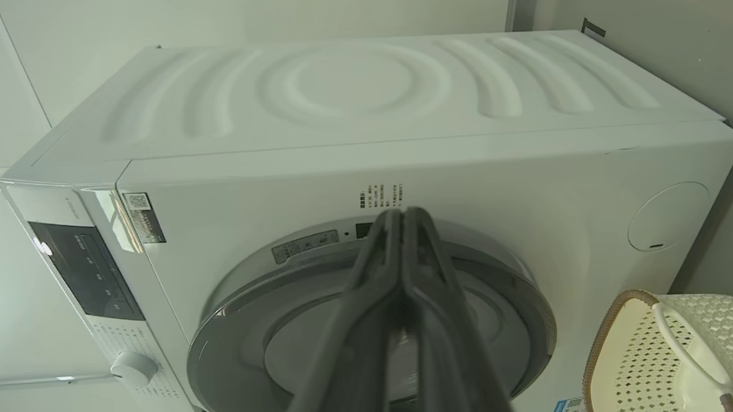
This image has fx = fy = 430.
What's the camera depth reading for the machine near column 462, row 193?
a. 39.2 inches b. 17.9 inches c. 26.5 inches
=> b
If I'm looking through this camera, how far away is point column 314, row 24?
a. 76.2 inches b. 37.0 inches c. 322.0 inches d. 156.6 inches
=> b
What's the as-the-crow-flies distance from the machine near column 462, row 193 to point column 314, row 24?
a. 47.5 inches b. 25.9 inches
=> b
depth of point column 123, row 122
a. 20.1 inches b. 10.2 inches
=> a
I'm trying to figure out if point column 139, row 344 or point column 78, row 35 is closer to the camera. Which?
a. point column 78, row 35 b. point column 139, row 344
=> b
